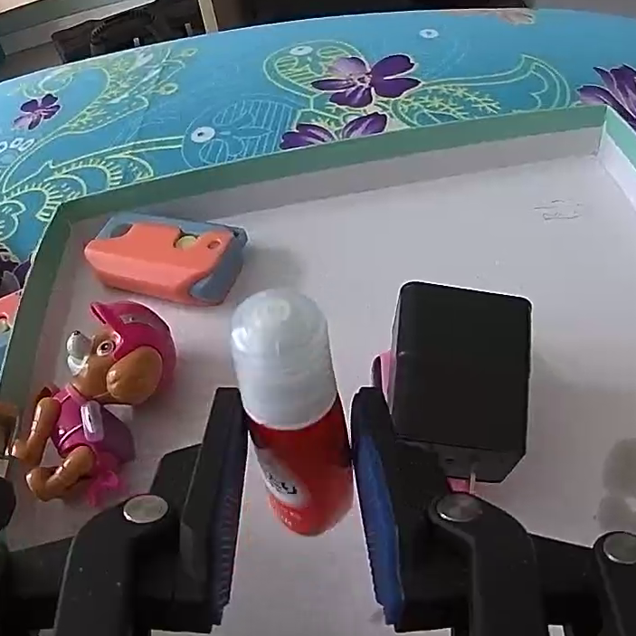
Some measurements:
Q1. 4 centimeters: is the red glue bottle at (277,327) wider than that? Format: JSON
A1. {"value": false}

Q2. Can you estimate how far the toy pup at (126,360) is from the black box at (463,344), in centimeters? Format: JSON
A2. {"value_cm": 11.3}

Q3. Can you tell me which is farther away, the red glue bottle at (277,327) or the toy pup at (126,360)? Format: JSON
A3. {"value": "toy pup"}

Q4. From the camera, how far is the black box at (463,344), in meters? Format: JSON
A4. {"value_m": 0.152}

